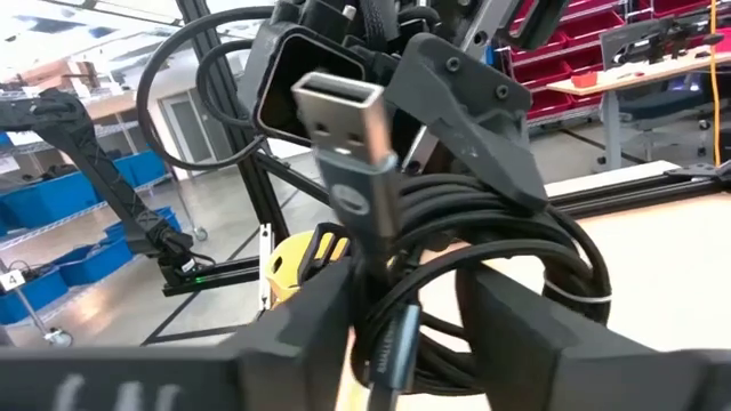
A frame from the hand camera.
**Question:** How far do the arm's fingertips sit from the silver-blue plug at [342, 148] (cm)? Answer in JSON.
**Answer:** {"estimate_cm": 5.0}

